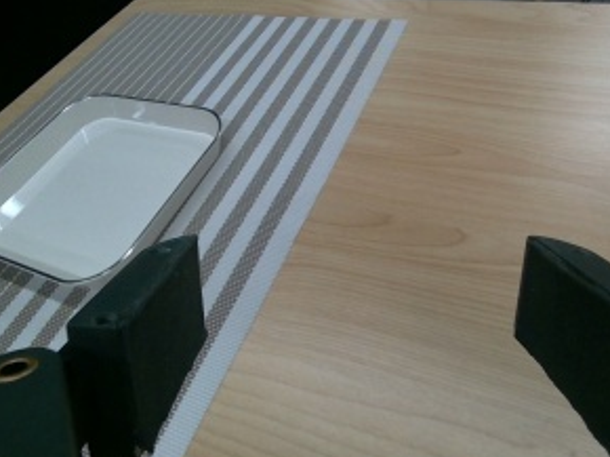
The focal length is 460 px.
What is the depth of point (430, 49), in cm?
35.3
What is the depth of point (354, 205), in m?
0.270
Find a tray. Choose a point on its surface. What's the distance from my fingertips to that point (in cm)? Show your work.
Where the fingertips would meet: pixel (359, 262), depth ≈ 11.2 cm
Tray: pixel (89, 182), depth ≈ 32.9 cm
Forward = object depth - fingertip depth = 32.9 - 11.2 = 21.7 cm
Right of the fingertips ≈ -17.7 cm
Down from the fingertips ≈ -4.5 cm
Distance = √(forward² + right² + down²) = √(21.7² + (-17.7)² + (-4.5)²) = 28.4 cm
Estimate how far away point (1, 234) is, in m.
0.314
